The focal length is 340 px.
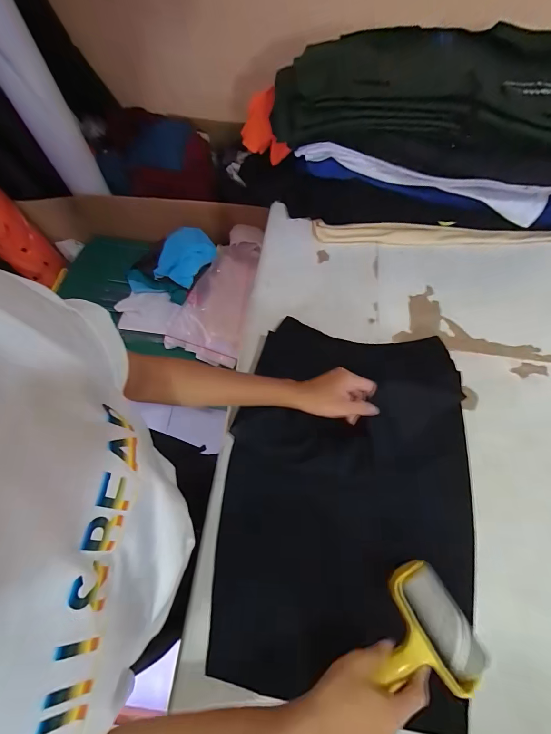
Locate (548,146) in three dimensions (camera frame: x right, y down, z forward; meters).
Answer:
(0.444, -0.359, 0.551)

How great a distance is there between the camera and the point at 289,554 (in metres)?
0.551

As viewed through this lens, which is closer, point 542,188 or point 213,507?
point 213,507

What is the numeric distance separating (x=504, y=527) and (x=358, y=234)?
54.1 cm

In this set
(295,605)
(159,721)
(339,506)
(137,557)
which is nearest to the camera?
(137,557)

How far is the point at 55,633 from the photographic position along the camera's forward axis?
18.9cm

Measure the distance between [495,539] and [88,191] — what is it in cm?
133.5

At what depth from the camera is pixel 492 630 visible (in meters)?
0.412

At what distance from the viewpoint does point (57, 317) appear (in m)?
0.292

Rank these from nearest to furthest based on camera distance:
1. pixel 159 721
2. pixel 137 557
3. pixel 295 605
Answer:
1. pixel 137 557
2. pixel 159 721
3. pixel 295 605

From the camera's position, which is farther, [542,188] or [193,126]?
[193,126]

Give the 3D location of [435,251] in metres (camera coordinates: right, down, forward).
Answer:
(0.308, -0.223, 0.653)

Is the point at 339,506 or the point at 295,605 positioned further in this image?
the point at 339,506

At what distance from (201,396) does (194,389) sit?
13 mm

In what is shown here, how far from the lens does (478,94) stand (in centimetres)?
53.4

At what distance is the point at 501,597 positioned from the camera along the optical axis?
429 millimetres

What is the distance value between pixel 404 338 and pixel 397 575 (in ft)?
1.136

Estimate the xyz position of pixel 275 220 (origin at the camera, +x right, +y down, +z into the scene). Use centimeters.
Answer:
(0.0, -29.7, 68.7)

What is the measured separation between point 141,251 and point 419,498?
1129 mm

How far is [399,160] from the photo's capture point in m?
0.606

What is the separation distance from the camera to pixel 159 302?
3.447 ft

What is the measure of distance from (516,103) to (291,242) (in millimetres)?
424

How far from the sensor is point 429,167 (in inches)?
23.82
